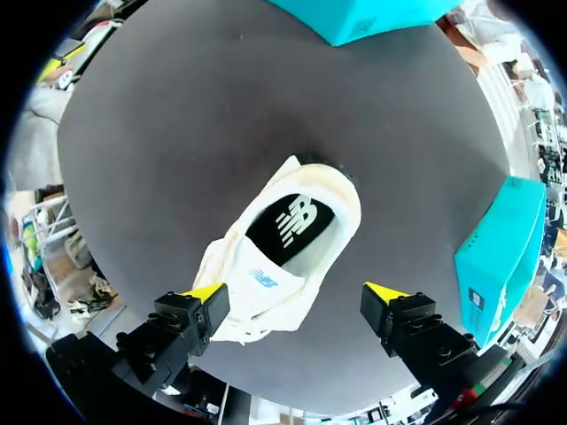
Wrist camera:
> What is the distance between the camera and the shoe seen at <332, 207> (cm)? Just the number.
12.0
> Report the depth value at the white tongue seen at <252, 282>. Give it in cm. Just the number.
14.7
> distance camera the surface at <163, 280>
Give it in cm. Just the number.
25.0
> Between the white tongue seen at <252, 282> and the shoe seen at <332, 207>, what's the distance (cm)? Just the number.
9.0
> Is the surface at <435, 184> nearer to the point the photo was taken from than the surface at <379, 88>? (yes/no)
no
> Range to the surface at <361, 267> (cm)? Just the number.
25.4
> The surface at <263, 180> nearer to the lens than the surface at <314, 180>? (yes/no)
no
> How far back from the lens is the surface at <154, 182> (cm)? Just the number.
21.2
